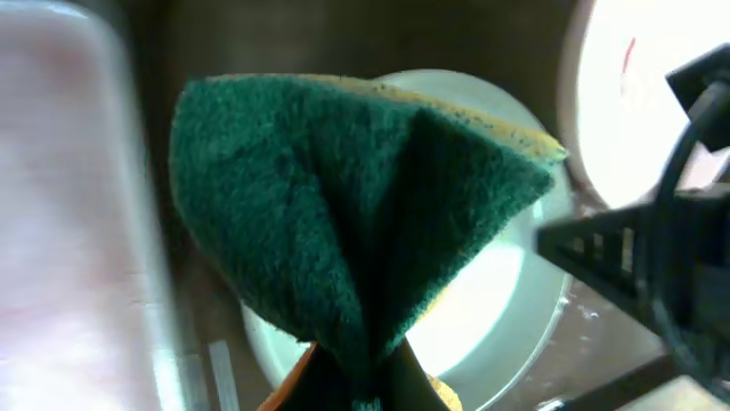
Operator: What depth does the camera see the plate at (502, 285) at?
A: 1687 mm
B: 231 mm
C: 449 mm
D: 870 mm
Robot: B
Operator: How far does the camera sit from pixel (491, 164)?
A: 20 mm
B: 30 mm
C: 45 mm
D: 68 mm
Robot: D
Operator: From the camera, how far is pixel (177, 383)?
A: 65 mm
B: 102 mm
C: 162 mm
D: 256 mm
Robot: C
Operator: In terms of distance to the camera, which is greater: pixel (8, 178) or pixel (495, 248)?
A: pixel (8, 178)
B: pixel (495, 248)
Robot: B
Operator: pixel (445, 352) further from lens than pixel (147, 156)
A: Yes
B: No
Robot: A
Operator: From where this photo was taken, how far away is pixel (219, 35)?
A: 259 mm
B: 425 mm
C: 157 mm
D: 96 mm
Robot: C
Operator: How far is it from the plate at (502, 285) over to pixel (445, 352)?
A: 88 mm
B: 33 mm
C: 143 mm
D: 54 mm
Robot: D
